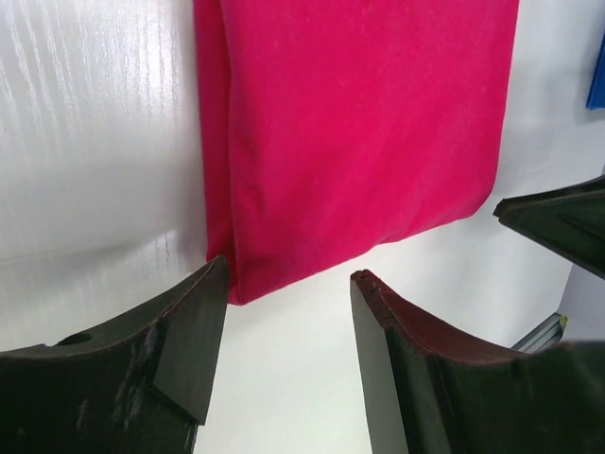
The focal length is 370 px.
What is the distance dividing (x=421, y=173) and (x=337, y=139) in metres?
0.082

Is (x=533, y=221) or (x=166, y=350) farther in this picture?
(x=533, y=221)

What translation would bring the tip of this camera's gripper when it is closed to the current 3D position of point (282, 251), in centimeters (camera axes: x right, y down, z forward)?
(-0.5, -0.9, 3.2)

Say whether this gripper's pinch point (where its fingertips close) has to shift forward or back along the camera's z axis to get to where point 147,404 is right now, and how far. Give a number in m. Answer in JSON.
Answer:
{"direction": "back", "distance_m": 0.075}

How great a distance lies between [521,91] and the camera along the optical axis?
12.88 inches

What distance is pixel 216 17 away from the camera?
0.478 feet

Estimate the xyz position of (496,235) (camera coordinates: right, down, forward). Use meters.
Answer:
(0.201, 0.005, 0.386)

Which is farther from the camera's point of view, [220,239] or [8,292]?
[220,239]

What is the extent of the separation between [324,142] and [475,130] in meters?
0.151

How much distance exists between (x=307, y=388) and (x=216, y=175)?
0.560ft

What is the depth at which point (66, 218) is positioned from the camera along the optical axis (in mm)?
138

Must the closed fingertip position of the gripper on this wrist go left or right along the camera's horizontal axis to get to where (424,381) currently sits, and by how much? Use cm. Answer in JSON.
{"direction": "right", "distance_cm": 2.6}

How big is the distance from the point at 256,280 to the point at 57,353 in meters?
0.113

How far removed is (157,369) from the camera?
78 mm

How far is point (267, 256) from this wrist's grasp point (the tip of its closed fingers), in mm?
31

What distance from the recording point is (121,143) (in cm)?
14.2

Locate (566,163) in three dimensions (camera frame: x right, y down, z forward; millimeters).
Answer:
(324, -85, 453)

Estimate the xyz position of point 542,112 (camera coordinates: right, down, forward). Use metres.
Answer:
(0.237, -0.119, 0.366)

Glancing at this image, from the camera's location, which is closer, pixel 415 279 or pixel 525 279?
pixel 415 279

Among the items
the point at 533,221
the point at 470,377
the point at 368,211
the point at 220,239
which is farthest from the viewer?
the point at 533,221

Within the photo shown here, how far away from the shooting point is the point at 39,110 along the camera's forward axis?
124 mm

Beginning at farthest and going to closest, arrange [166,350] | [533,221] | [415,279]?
[415,279] → [533,221] → [166,350]

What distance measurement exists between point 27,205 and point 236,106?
85mm

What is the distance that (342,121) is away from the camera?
0.604 ft

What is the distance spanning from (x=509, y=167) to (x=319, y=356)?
0.848ft

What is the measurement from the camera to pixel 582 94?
41.8cm

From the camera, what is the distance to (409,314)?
94mm
